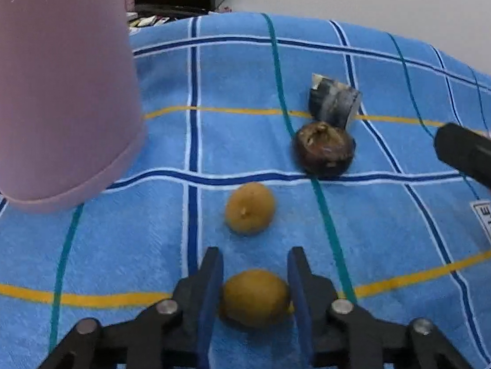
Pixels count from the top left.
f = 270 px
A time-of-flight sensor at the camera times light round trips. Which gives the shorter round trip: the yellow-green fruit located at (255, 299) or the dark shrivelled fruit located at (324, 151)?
the yellow-green fruit
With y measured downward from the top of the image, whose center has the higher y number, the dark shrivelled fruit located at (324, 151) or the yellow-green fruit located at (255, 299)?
the yellow-green fruit
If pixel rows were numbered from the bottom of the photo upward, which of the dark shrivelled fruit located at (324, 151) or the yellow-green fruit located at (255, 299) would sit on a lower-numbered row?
the yellow-green fruit
